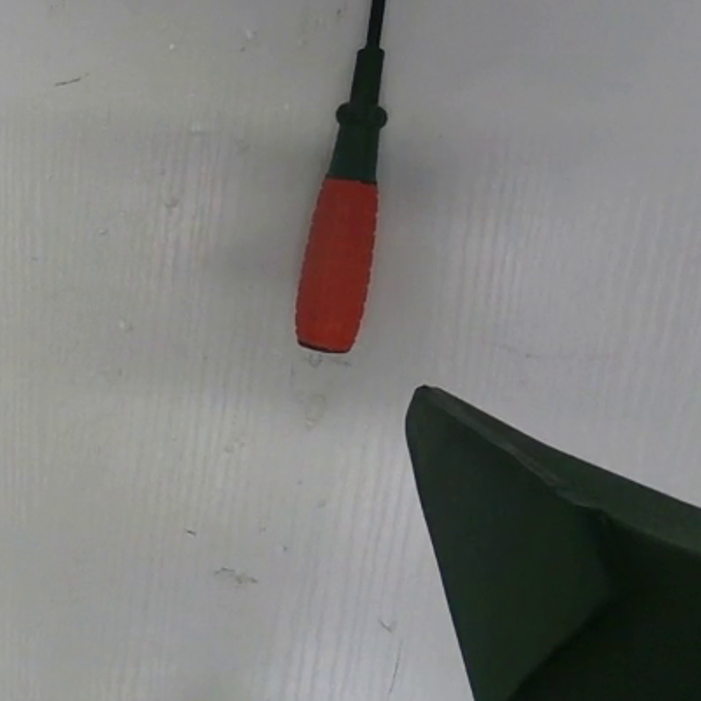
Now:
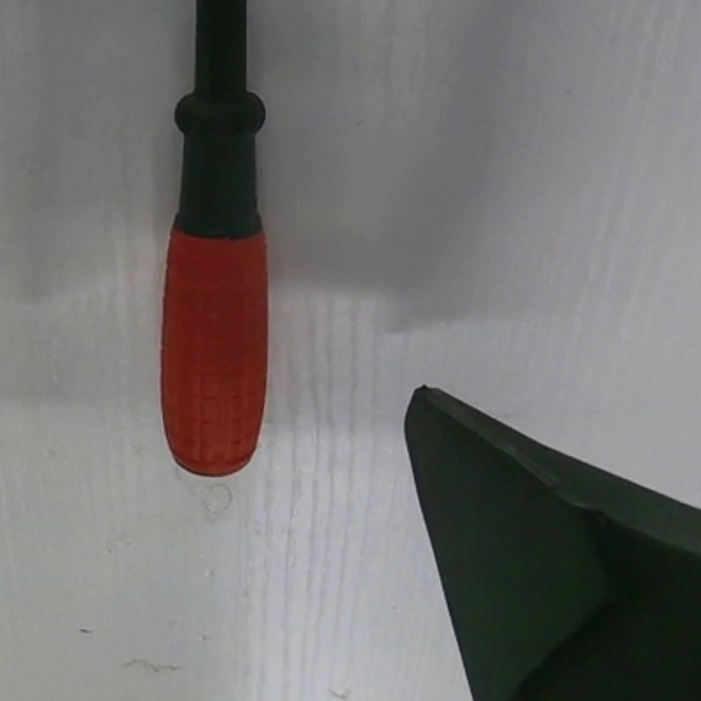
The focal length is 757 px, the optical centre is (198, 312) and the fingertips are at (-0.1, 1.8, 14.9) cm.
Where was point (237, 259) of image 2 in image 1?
[362, 195]
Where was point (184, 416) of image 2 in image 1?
[310, 299]
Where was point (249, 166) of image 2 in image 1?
[374, 148]
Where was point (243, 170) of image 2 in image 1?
[371, 149]
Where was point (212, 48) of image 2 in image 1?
[362, 77]
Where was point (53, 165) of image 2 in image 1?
[254, 147]
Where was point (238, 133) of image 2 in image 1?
[370, 126]
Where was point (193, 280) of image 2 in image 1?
[332, 207]
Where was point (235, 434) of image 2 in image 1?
[346, 314]
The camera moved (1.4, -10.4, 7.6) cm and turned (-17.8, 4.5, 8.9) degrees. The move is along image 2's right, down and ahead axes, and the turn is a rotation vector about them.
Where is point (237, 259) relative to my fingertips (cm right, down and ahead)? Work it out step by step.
Same point in image 1: (362, 195)
Lens distortion: small
Without the rotation = (362, 195) rotated by (17.8, -4.5, -8.9) degrees = (273, -85)
Parallax in y = -85 - 259 = -344 px
Pixels from centre = -85 - 312 = -397 px
Depth = (focal length * move down - pixels from centre * move ahead) / parallax = (757 * (-10.4) - (-397) * 7.6) / (-344) = (-7872.8 - (-3017.2)) / (-344) = -4855.6 / (-344) = 14.1 cm
Right of the camera = (x - centre x) * depth / focal length = (237 - 198) * 14.1 / 757 = 0.7 cm
Down from the camera = (y - centre y) * depth / focal length = (259 - 312) * 14.1 / 757 = -1.0 cm
Offset = (right, down, depth) - fingertips = (0.7, -1.0, 14.1) - (-0.1, 1.8, 14.9) = (0.8, -2.8, -0.8) cm
Between the fingers? no
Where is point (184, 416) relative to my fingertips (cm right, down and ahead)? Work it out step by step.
Same point in image 1: (310, 299)
Lens distortion: small
Without the rotation = (310, 299) rotated by (17.8, -4.5, -8.9) degrees = (232, 43)
Parallax in y = 43 - 416 = -373 px
Pixels from centre = 43 - 312 = -269 px
Depth = (focal length * move down - pixels from centre * move ahead) / parallax = (757 * (-10.4) - (-269) * 7.6) / (-373) = (-7872.8 - (-2044.4)) / (-373) = -5828.4 / (-373) = 15.6 cm
Right of the camera = (x - centre x) * depth / focal length = (184 - 198) * 15.6 / 757 = -0.3 cm
Down from the camera = (y - centre y) * depth / focal length = (416 - 312) * 15.6 / 757 = 2.1 cm
Offset = (right, down, depth) - fingertips = (-0.3, 2.1, 15.6) - (-0.1, 1.8, 14.9) = (-0.2, 0.3, 0.7) cm
Between the fingers? yes
